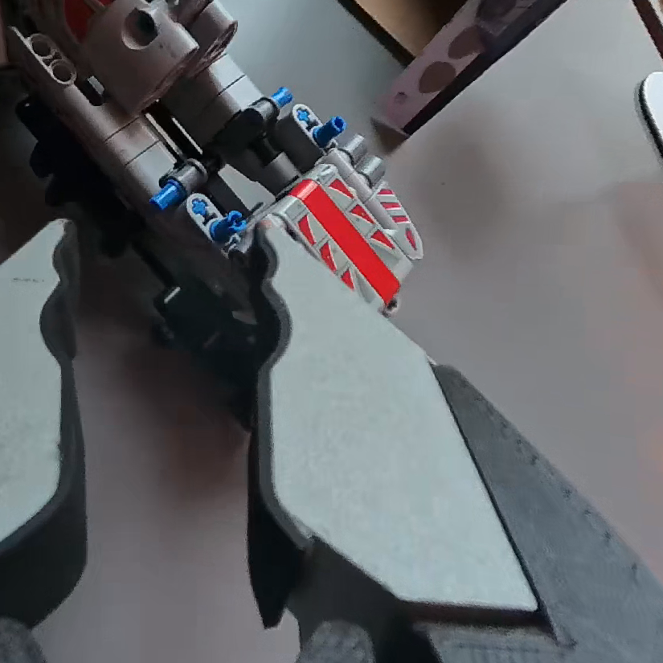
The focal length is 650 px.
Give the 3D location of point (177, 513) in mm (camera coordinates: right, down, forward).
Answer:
(-49, 56, 197)

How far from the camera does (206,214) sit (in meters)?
0.160

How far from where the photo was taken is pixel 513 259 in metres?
0.322

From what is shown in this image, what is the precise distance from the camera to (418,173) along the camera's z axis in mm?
306

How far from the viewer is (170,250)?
0.179 m

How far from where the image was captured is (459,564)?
7.4 cm

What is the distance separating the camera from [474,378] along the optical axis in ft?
0.935

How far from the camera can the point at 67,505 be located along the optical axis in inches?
2.74

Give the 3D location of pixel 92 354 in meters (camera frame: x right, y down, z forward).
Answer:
(-0.077, 0.008, 0.194)

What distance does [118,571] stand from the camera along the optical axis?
181 mm

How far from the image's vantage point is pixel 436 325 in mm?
283

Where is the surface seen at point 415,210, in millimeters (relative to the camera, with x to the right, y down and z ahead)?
(31, -53, 297)
